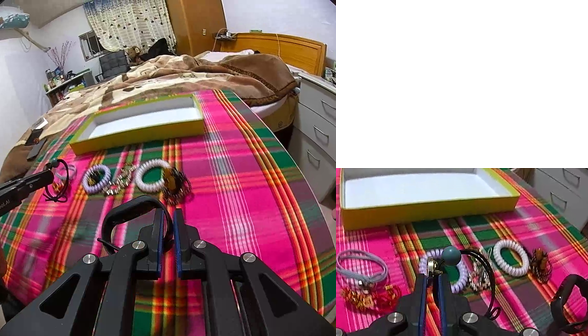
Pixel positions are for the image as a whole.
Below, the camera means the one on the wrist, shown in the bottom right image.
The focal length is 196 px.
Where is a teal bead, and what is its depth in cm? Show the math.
Pixel: (452, 256)
Opposite edges: (441, 253), (461, 257)
Size in the image = √((461 − 441)² + (257 − 253)²) = 20 px
True size ≈ 1.4 cm
Distance = focal length × true size ÷ size in the image = 196 × 1.4 ÷ 20 = 13.7 cm
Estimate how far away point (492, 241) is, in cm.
25.9
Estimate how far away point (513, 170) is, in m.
0.789
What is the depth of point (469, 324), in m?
0.074
